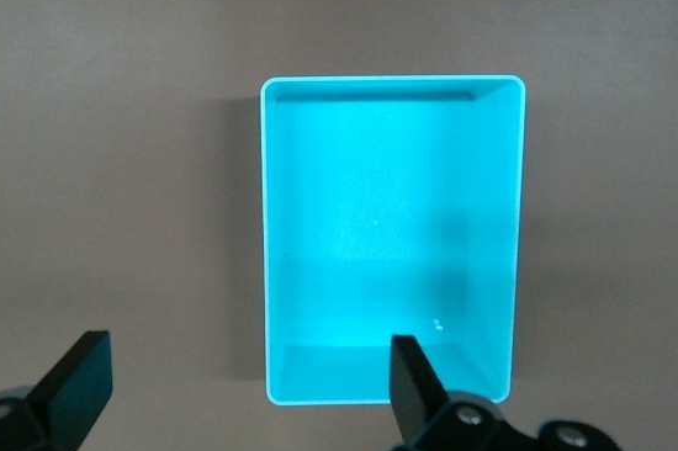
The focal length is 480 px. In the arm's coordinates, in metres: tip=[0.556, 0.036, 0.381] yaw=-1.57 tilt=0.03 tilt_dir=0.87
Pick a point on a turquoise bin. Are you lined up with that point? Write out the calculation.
Turquoise bin: pixel (391, 174)
Spot straight below the gripper: (282, 191)
Error right in the image ≈ 0.124 m
Error up in the image ≈ 0.017 m
Image right, in the arm's axes = (cos(yaw), sin(yaw)) = (cos(-1.57), sin(-1.57)) = (0.001, -1.000)
Image up, in the arm's axes = (-sin(yaw), cos(yaw)) = (1.000, 0.001)
Move = error right × image right + error up × image up = 0.124 × (0.001, -1.000) + 0.017 × (1.000, 0.001) = (0.017, -0.124) m
Goal = tip + move = (0.556, 0.036) + (0.017, -0.124) = (0.573, -0.088) m
Distance to move = √(0.017² + (-0.124)²) = 0.125 m
Lined up (within 0.02 m)? 0.125 ≥ 0.02, so no
